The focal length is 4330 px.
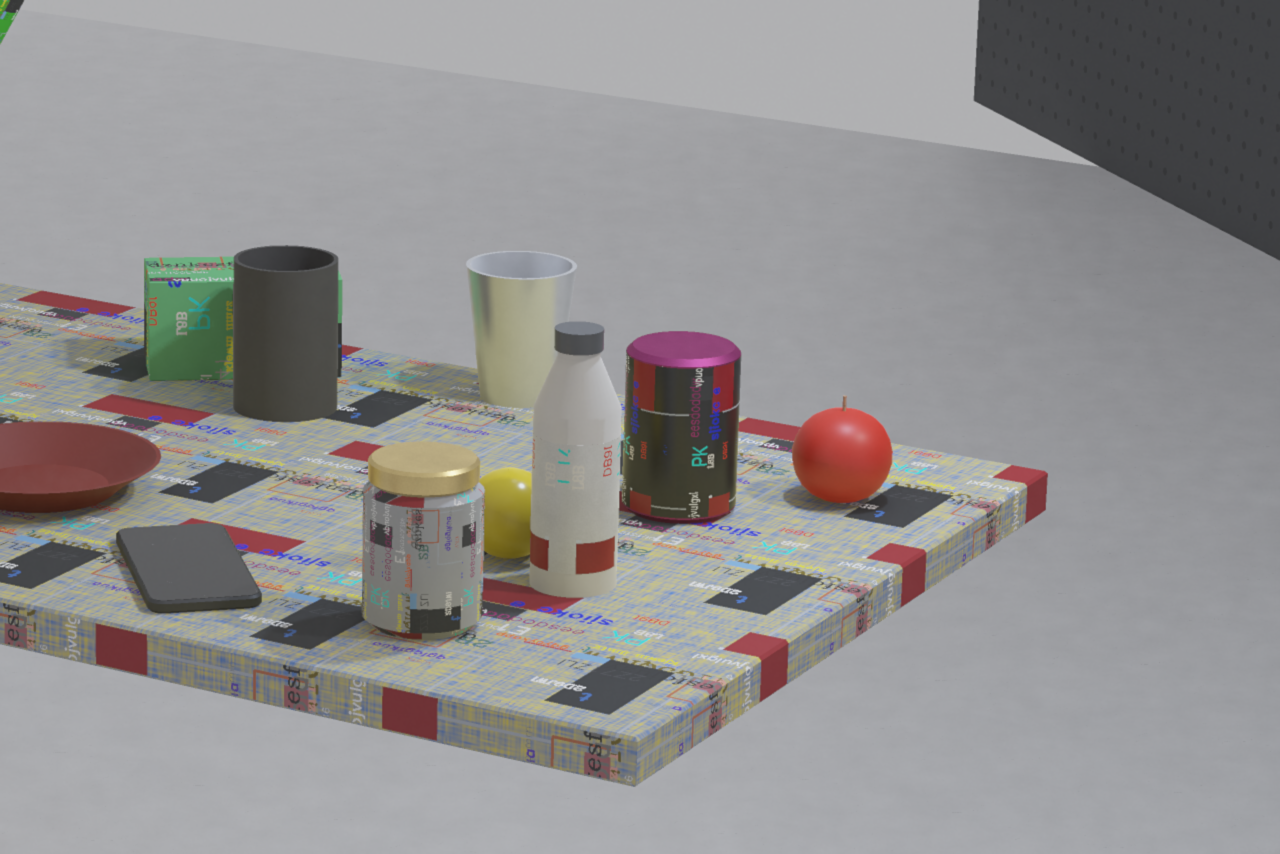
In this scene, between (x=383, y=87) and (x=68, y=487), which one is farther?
(x=383, y=87)

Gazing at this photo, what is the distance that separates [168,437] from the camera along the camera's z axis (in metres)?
2.93

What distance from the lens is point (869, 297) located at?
651.7 cm

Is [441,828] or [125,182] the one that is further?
[125,182]

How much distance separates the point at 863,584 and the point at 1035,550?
273.9cm

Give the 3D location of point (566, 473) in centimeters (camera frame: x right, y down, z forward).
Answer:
(-4.4, 2.8, 261.5)

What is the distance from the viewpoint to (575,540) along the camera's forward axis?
2.63 metres

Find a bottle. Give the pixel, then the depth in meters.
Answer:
(575, 470), 2.614 meters

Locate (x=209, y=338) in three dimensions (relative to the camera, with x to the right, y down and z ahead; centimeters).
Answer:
(-30.3, -6.2, 305.0)

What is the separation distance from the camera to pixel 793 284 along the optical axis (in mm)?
6576

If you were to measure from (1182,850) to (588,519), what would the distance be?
197.7cm

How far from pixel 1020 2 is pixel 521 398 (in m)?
4.72

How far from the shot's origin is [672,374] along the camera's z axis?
2748 mm

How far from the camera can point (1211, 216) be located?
700.2 cm

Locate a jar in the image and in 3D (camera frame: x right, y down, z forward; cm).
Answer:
[423,540], at (-12.7, 6.6, 253.4)

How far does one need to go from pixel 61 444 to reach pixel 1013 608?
247.2 cm

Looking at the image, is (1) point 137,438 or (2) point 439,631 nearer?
(2) point 439,631

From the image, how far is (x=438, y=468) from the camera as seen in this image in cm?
253.6

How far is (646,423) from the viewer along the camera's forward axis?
2765 mm
